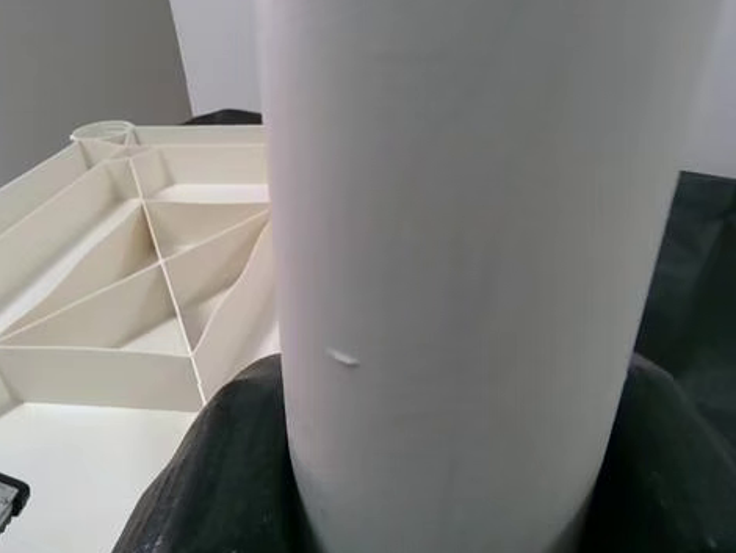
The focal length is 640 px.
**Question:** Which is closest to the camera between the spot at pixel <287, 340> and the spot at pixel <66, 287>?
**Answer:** the spot at pixel <287, 340>

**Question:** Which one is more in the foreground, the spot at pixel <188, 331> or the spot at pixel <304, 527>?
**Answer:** the spot at pixel <304, 527>

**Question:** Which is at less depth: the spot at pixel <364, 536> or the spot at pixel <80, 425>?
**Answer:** the spot at pixel <364, 536>

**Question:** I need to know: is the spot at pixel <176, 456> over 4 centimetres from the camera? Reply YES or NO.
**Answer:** YES

